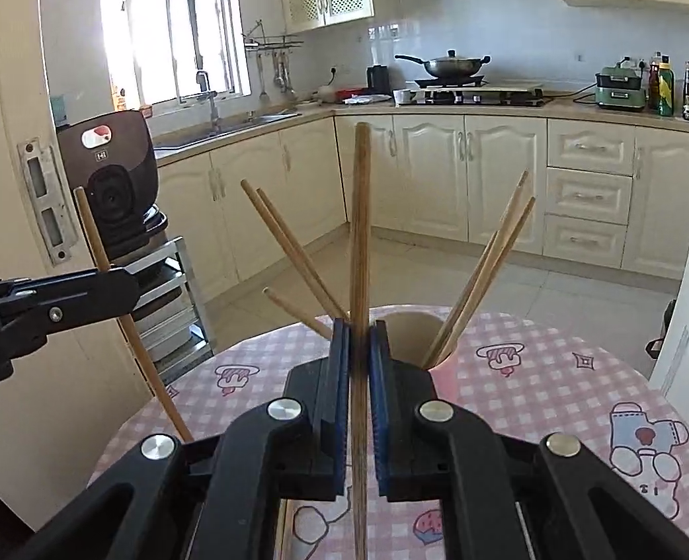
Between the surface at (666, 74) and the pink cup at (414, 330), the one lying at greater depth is the surface at (666, 74).
